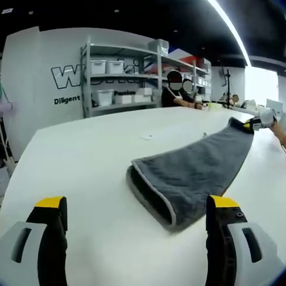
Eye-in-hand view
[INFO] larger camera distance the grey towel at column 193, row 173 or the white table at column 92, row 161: The white table
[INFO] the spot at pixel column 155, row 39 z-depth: 2.8 m
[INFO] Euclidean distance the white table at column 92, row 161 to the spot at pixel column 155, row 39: 4.0 m
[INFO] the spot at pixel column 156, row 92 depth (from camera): 2.6 m
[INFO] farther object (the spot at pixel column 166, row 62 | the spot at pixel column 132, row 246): The spot at pixel column 166, row 62
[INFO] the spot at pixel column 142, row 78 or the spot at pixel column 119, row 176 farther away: The spot at pixel column 142, row 78
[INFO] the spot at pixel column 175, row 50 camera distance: 3.4 m
